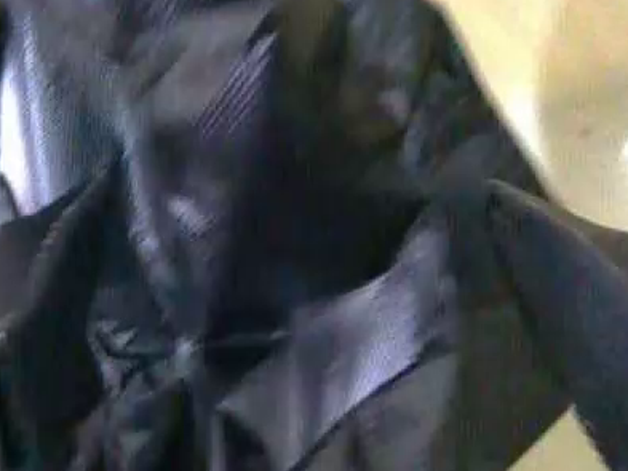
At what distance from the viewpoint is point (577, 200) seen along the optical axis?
32.2 centimetres

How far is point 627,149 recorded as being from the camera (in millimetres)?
311

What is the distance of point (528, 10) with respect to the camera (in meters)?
0.340

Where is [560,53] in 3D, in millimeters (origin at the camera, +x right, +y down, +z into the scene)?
(146, -83, 329)

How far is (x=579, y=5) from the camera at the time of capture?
0.323 metres

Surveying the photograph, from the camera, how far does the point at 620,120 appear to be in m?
0.312

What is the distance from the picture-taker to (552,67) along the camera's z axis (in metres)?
0.331

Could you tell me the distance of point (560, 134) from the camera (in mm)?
328

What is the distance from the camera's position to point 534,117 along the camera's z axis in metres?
0.335
